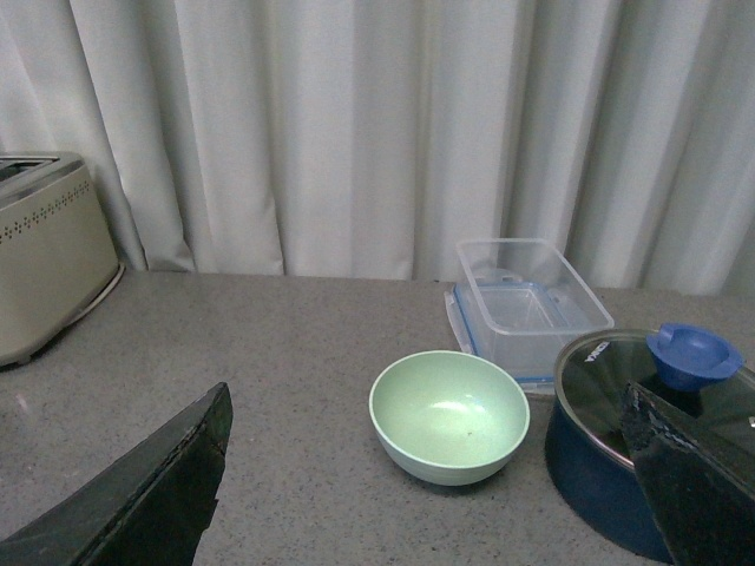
| viewer distance to the green bowl at (448, 413) | 44.3 centimeters |
| the green bowl at (448, 413) width (real) | 13.0 centimeters |
